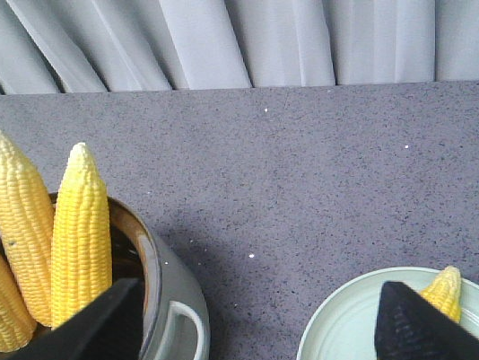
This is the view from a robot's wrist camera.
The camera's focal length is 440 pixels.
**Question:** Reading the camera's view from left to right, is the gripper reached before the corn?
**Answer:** no

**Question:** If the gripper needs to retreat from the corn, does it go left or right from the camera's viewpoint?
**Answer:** right

